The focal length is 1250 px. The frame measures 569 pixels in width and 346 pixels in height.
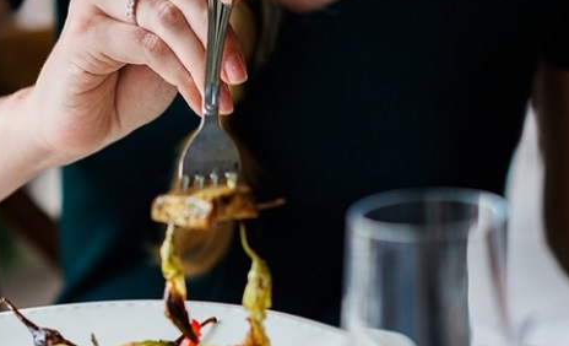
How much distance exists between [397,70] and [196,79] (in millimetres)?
455

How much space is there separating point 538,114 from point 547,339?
887mm

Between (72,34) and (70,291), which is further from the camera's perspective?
(70,291)

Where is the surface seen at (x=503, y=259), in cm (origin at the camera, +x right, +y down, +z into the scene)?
(9, 3, 49)

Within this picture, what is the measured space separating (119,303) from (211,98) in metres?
0.16

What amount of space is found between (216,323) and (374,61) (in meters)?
0.46

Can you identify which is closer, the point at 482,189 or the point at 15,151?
the point at 15,151

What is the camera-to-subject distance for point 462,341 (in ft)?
1.56

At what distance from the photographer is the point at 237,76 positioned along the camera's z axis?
80 cm

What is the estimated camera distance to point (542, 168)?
1.38 metres

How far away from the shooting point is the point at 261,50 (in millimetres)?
1183

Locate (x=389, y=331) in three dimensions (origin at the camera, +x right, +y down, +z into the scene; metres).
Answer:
(0.04, 0.06, 0.47)

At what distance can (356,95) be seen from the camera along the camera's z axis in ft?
4.00

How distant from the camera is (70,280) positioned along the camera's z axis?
1.28 m

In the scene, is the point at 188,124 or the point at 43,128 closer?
the point at 43,128

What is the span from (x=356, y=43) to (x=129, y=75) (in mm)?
358

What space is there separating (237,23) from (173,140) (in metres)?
0.13

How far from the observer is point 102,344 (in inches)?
31.5

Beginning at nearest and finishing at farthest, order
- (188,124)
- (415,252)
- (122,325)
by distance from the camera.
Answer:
(415,252) < (122,325) < (188,124)

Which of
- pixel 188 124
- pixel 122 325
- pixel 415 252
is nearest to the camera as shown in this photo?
pixel 415 252

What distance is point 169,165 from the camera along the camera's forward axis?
1.20 metres

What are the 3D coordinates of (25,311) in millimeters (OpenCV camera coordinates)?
(-176, 94, 852)

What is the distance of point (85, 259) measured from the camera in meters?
1.25
